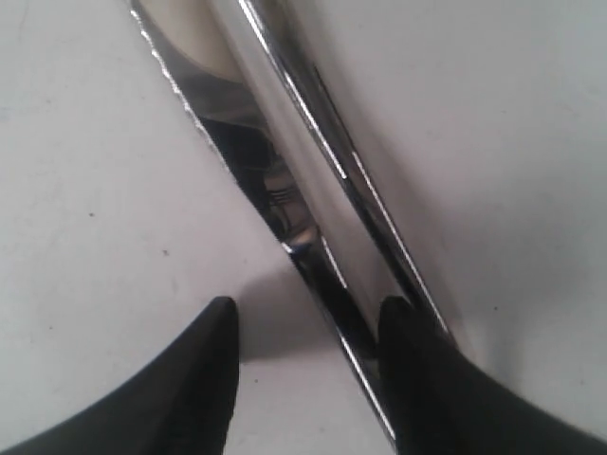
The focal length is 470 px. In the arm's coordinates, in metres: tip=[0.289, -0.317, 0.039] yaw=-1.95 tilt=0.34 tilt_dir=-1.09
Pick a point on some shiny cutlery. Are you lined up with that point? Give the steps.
Shiny cutlery: pixel (285, 161)
Spot straight below the gripper: (300, 318)
Gap right in the picture ~ -0.004 m
Gap up in the picture ~ 0.043 m
Picture right, in the arm's axes = (cos(yaw), sin(yaw)) = (cos(-1.95), sin(-1.95)) = (-0.370, -0.929)
Picture up, in the arm's axes = (-sin(yaw), cos(yaw)) = (0.929, -0.370)
Move = gap right * picture right + gap up * picture up = -0.004 * (-0.370, -0.929) + 0.043 * (0.929, -0.370) = (0.041, -0.012) m
Target = tip + move = (0.289, -0.317) + (0.041, -0.012) = (0.330, -0.329) m
Distance to move = sqrt(0.041**2 + (-0.012)**2) = 0.043 m
Lined up (within 0.02 m)? 0.043 >= 0.02, so no
